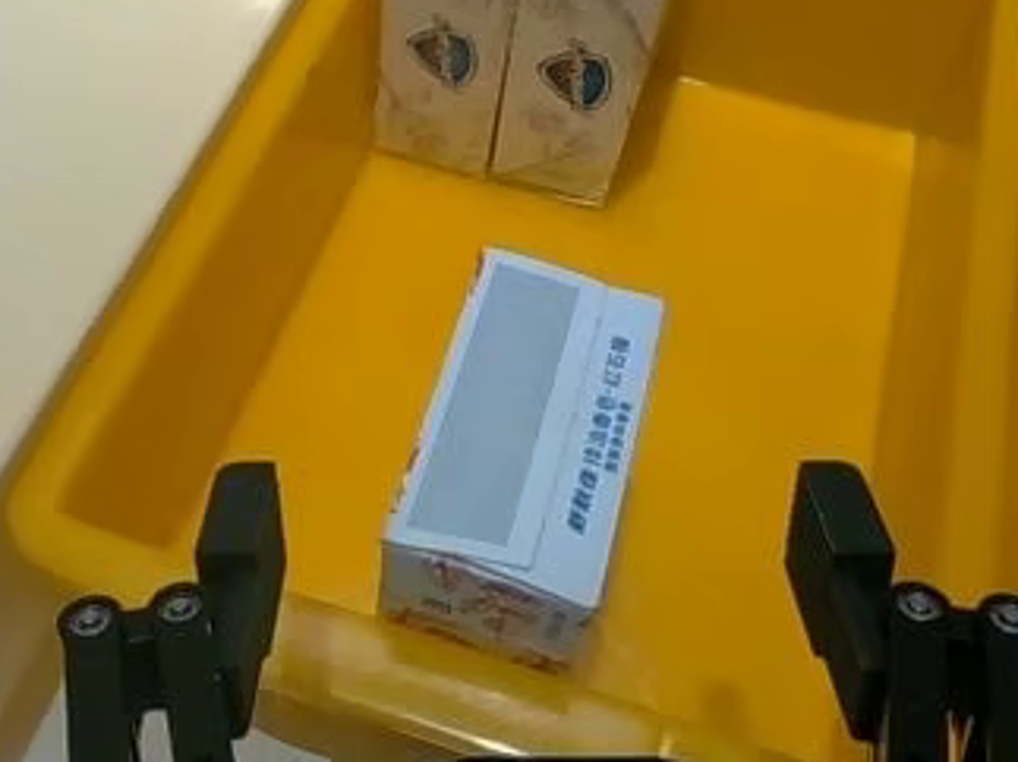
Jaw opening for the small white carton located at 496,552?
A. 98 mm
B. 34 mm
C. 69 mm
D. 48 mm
B
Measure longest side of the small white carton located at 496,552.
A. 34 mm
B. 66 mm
B
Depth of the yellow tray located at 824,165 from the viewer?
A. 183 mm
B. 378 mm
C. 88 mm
B
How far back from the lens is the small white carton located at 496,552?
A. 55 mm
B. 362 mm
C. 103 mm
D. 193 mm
D
